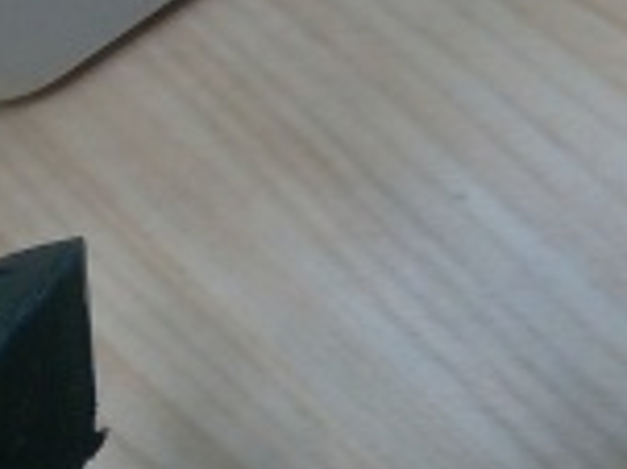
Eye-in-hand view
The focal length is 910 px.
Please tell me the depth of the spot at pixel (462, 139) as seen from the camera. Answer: The distance between the lens and the spot at pixel (462, 139) is 14.6 centimeters.
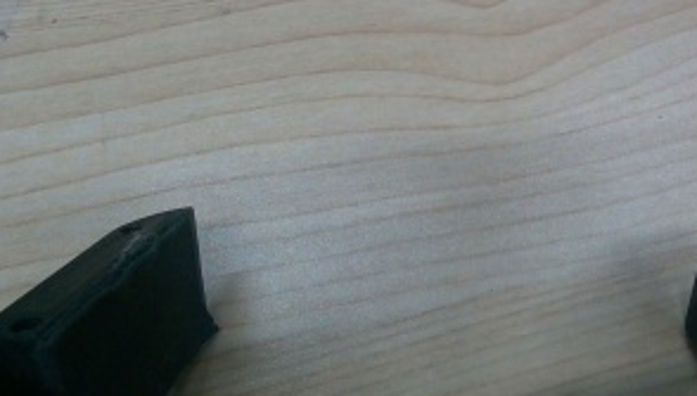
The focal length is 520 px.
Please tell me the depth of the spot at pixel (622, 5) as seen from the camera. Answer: The distance between the lens and the spot at pixel (622, 5) is 12.7 centimeters.
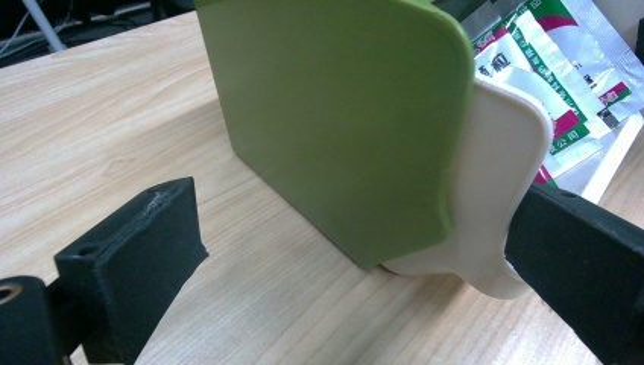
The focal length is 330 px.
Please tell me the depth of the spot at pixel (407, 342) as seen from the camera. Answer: The distance between the lens and the spot at pixel (407, 342) is 14.8 centimeters.
